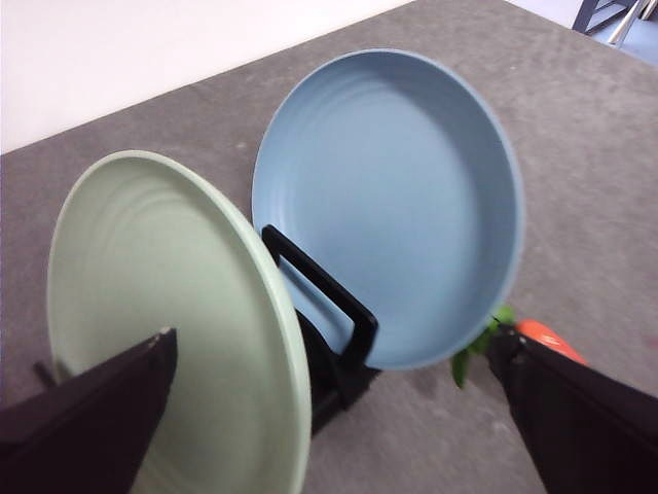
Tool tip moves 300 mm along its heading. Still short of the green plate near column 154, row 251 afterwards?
No.
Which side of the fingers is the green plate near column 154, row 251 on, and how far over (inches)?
3.7 in left.
